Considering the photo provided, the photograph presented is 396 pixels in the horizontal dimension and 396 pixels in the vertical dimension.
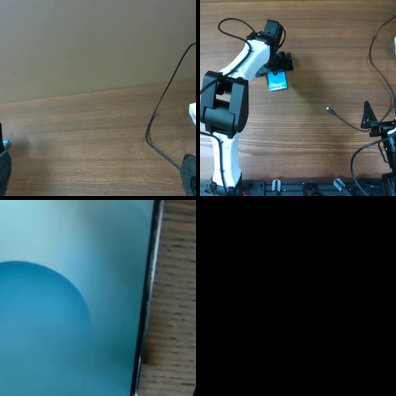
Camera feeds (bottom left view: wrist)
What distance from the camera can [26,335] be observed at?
9.1 centimetres

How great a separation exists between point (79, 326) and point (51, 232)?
0.028 metres

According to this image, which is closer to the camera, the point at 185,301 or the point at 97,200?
the point at 97,200

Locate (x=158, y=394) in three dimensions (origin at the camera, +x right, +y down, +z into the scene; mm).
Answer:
(19, 31, 118)

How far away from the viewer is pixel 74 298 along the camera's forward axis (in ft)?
0.301

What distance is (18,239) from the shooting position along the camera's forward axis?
82 millimetres

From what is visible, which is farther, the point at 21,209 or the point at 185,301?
the point at 185,301

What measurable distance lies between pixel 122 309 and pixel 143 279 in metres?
0.010

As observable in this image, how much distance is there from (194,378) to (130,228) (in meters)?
0.057

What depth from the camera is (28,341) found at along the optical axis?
3.63 inches

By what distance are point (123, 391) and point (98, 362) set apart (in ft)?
0.045

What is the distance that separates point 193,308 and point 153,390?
30mm

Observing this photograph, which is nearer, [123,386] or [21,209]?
[21,209]

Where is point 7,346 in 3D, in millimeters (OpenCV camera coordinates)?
(-25, 13, 91)

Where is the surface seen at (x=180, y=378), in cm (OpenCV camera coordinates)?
(2.6, 2.6, 11.7)

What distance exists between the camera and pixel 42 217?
8.2 centimetres

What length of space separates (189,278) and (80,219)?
3.9cm

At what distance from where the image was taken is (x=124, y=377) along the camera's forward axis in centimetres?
10.6

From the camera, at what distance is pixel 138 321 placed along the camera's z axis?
101 mm

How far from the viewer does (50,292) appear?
0.292 feet

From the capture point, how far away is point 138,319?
0.100 m
